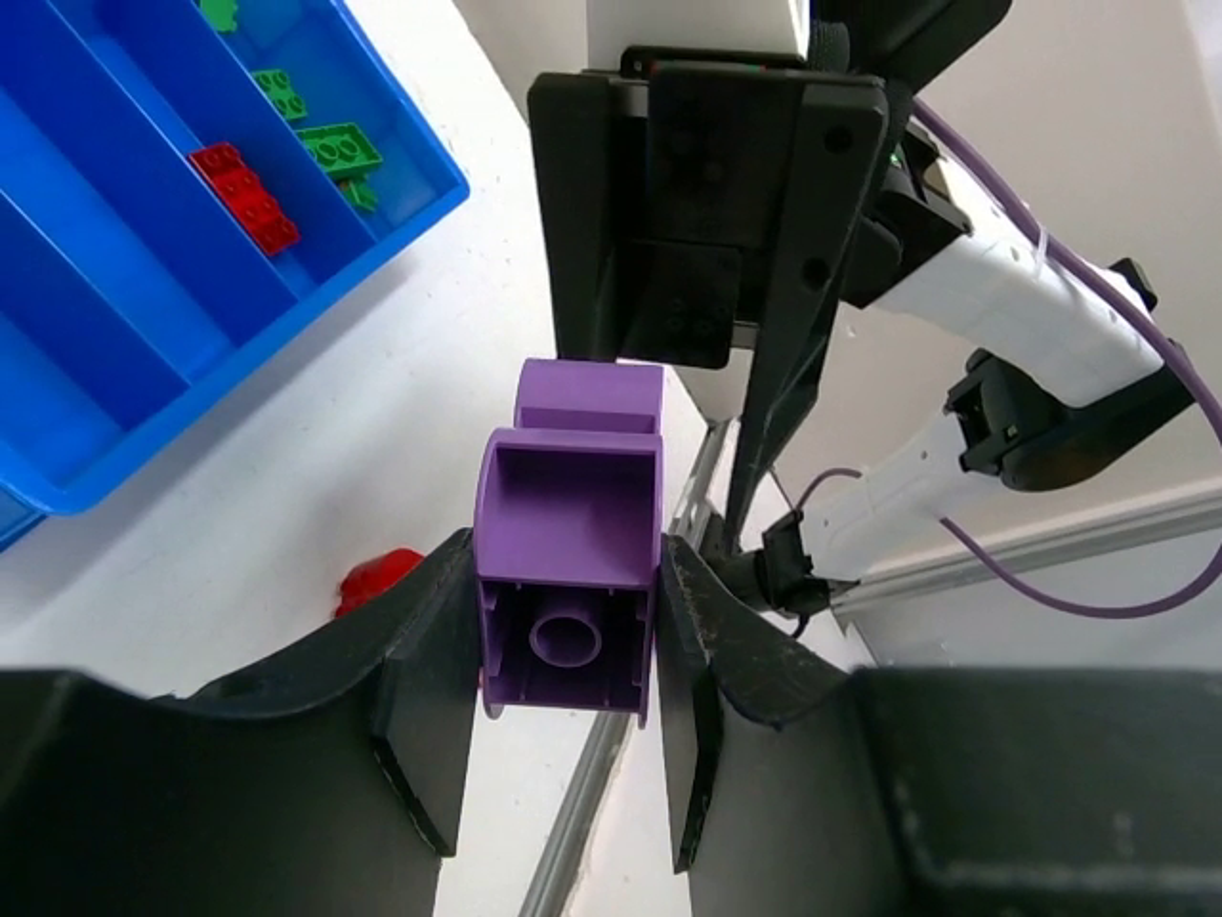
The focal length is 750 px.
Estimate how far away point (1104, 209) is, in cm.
74.8
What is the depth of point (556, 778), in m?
0.504
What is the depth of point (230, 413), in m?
0.394
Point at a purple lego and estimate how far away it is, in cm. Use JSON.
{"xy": [569, 478], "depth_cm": 14.5}
